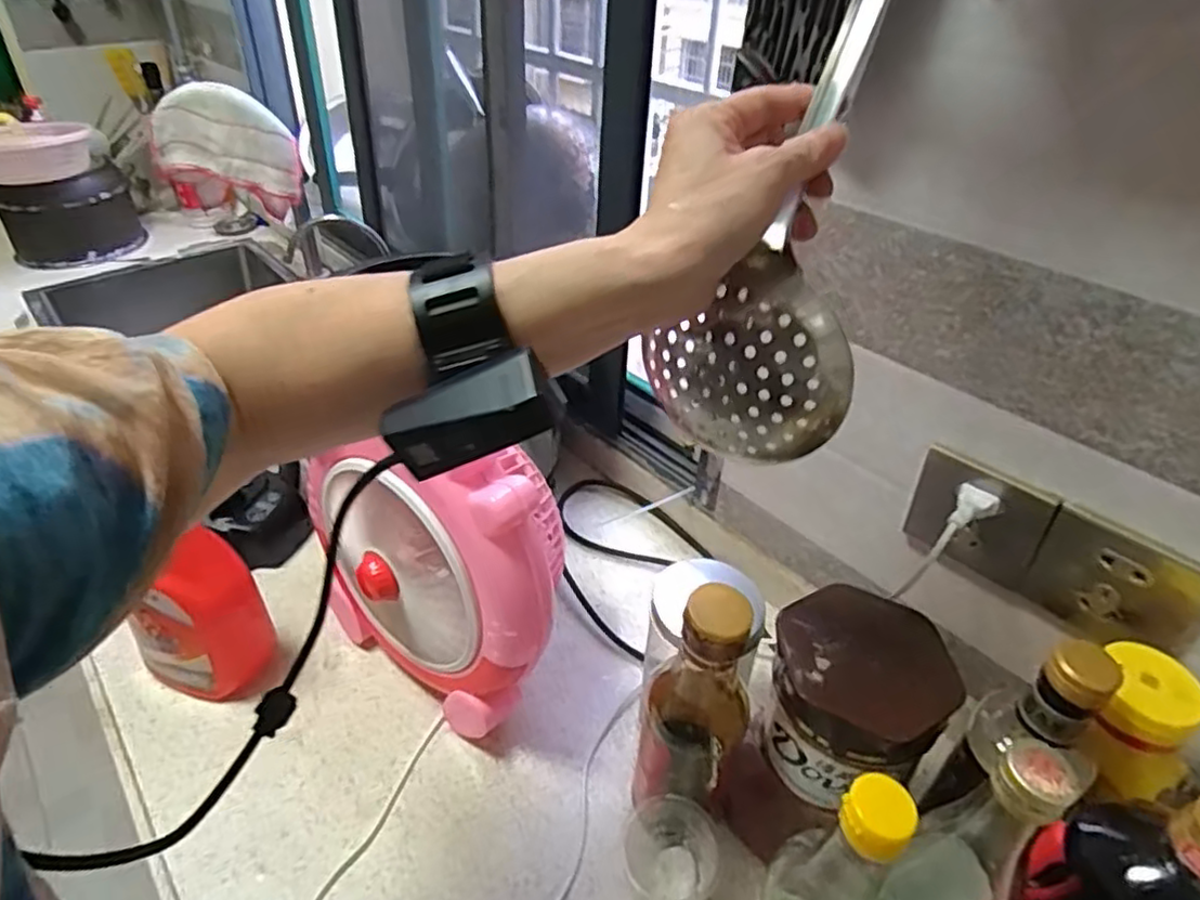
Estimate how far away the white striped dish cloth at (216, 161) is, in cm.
101.2
